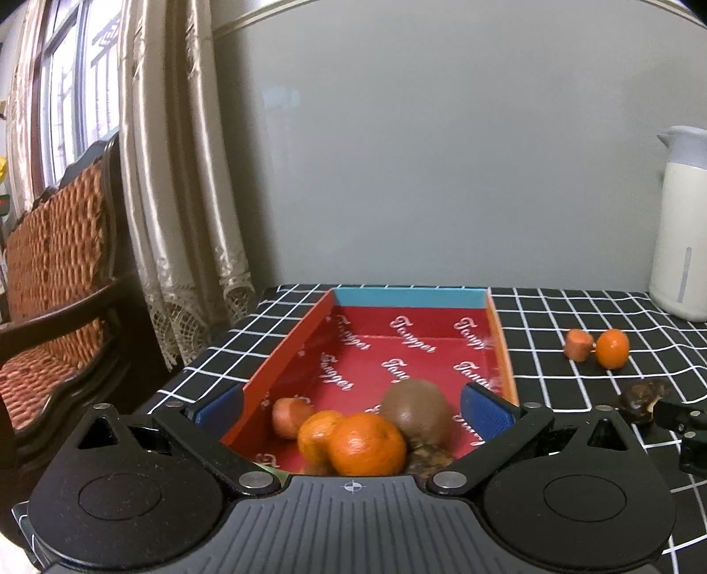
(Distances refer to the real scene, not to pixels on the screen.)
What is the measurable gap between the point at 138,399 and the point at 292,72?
0.723 m

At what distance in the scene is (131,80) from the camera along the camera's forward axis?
388 millimetres

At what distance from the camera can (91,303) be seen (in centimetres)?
46.5

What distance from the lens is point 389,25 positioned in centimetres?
38.2

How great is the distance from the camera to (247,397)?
0.203 m

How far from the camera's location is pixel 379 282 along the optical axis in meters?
0.566

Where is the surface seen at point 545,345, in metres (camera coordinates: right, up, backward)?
(0.206, -0.044, -0.309)

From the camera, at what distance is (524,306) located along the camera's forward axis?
0.395 m

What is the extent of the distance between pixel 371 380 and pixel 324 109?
0.439m

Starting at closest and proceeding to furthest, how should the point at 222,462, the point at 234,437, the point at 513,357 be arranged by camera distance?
the point at 222,462
the point at 234,437
the point at 513,357

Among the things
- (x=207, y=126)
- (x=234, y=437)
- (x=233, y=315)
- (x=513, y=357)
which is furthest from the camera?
(x=233, y=315)

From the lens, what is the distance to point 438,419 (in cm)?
19.1

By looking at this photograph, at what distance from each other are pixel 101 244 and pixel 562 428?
31.17 inches

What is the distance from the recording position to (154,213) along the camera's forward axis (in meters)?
0.471

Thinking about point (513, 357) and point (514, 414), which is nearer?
point (514, 414)

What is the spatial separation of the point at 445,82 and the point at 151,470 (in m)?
0.536

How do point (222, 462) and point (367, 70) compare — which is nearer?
point (222, 462)

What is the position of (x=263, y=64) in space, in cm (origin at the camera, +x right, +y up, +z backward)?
(-16.6, 44.1, -47.2)

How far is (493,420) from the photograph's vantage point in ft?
0.338

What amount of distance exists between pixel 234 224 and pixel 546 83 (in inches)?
22.69

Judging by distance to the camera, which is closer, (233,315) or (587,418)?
(587,418)

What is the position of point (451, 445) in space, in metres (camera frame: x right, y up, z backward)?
(0.069, -0.100, -0.211)

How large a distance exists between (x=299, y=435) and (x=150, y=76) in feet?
1.978
